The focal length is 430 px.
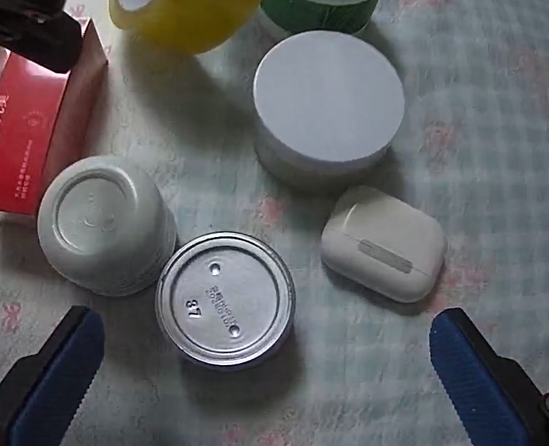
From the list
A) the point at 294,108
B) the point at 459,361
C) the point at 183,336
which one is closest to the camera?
the point at 459,361

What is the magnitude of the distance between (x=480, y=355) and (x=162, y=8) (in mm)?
175

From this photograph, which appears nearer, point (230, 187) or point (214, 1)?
point (214, 1)

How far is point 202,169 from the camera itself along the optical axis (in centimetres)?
21.1

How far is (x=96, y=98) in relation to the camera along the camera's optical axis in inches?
8.44

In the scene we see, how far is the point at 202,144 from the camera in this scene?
8.43 inches

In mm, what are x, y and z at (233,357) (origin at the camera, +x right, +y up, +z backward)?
(-15, -50, -155)

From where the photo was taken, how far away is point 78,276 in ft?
0.513

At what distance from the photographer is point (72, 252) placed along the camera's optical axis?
0.507ft

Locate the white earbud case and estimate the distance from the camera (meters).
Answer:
[383, 253], 0.188 meters

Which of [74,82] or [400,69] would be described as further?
[400,69]

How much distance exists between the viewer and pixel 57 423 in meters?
0.082

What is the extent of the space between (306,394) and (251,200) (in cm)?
9.5

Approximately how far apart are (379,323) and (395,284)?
0.022 meters

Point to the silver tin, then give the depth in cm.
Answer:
(225, 299), 16.2 cm

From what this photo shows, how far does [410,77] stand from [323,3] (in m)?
0.073

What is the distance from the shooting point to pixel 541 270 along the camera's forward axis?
20.9 cm

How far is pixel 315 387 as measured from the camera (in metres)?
0.185

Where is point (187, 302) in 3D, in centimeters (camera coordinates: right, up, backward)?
(-3.3, -3.1, -16.1)
